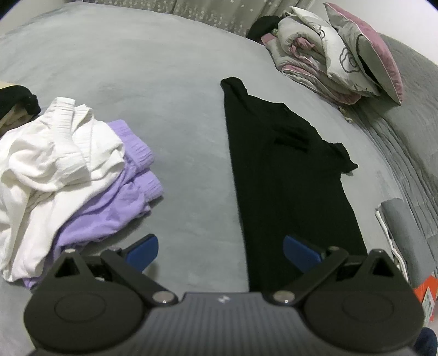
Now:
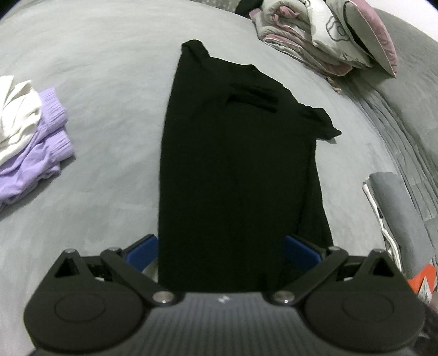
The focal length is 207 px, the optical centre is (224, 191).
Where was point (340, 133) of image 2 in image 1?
[357, 166]
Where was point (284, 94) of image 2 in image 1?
[312, 133]
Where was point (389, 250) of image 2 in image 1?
[398, 265]
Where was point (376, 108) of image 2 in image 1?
[383, 135]
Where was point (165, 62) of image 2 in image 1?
[213, 101]
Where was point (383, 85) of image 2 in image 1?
[390, 113]
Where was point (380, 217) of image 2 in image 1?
[390, 238]
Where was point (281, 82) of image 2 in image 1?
[307, 119]
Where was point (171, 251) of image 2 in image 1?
[259, 276]
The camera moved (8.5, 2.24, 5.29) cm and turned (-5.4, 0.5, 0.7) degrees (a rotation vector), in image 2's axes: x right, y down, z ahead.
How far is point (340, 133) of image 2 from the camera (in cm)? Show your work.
In image 1: (357, 166)
Lens distortion: too large to triangulate
Depth ≈ 43.5 cm
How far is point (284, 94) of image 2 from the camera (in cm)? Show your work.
In image 1: (312, 133)
Lens distortion: too large to triangulate
Depth ≈ 42.1 cm
